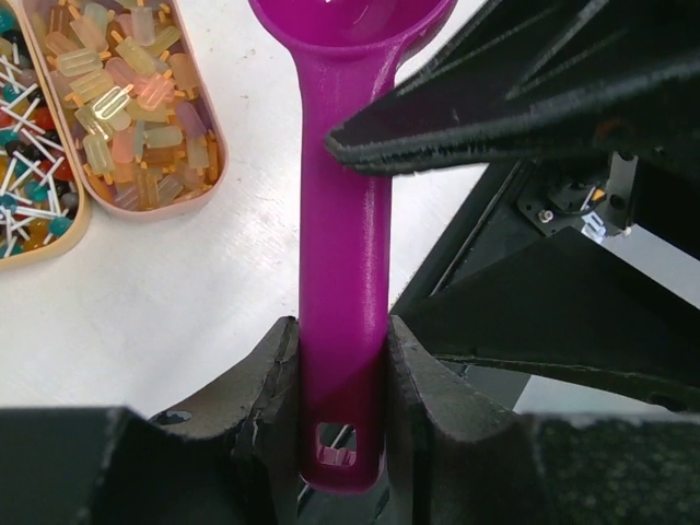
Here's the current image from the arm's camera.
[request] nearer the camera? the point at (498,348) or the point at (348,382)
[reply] the point at (348,382)
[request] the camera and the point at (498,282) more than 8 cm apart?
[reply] yep
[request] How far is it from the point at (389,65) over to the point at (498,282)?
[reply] 8.1 cm
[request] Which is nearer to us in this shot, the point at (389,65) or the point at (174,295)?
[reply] the point at (389,65)
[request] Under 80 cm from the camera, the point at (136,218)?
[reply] yep
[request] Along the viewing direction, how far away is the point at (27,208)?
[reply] 31.5 cm
